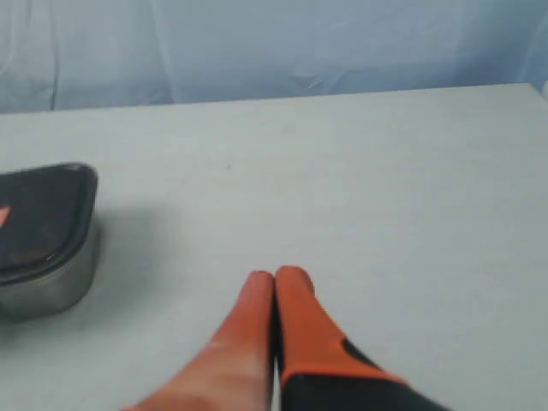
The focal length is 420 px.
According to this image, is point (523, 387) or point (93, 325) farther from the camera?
point (93, 325)

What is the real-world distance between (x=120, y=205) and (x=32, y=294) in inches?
6.33

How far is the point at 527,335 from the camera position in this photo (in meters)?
0.34

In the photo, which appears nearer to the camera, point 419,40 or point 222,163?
point 222,163

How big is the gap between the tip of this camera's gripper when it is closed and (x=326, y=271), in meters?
0.28

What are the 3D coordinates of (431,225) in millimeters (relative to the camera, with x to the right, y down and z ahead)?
(163, 38, 434)

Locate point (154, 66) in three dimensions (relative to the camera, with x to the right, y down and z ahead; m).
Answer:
(-0.195, -0.202, 0.700)

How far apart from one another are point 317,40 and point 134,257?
45.2cm

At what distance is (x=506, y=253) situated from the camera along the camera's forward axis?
0.40 metres

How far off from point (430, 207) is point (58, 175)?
1.253 feet

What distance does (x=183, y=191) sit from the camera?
19.75 inches

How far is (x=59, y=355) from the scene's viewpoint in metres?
0.35

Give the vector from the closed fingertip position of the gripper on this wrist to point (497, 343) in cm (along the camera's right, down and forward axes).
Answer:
(17.4, 8.7, 21.2)

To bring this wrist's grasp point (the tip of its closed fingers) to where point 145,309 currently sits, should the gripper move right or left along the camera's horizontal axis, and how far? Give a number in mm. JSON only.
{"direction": "left", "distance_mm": 115}

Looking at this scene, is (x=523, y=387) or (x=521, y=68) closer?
(x=523, y=387)

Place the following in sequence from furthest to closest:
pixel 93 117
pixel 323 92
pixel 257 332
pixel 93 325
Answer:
pixel 323 92, pixel 93 117, pixel 93 325, pixel 257 332

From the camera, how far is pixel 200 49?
0.68 metres

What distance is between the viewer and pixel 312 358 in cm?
7.4

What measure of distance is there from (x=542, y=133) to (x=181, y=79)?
21.28 inches

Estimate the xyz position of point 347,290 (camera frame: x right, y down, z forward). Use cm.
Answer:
(6.6, 9.1, 37.8)

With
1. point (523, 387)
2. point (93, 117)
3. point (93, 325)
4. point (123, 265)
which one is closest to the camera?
point (523, 387)

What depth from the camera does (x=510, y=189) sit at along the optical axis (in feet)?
1.54

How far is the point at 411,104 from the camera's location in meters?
0.63

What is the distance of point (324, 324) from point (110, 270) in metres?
0.37

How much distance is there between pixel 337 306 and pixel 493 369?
12.3 centimetres

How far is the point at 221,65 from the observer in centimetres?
70.2

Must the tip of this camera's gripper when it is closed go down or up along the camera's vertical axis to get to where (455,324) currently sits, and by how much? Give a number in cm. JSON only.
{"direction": "down", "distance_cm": 7.7}
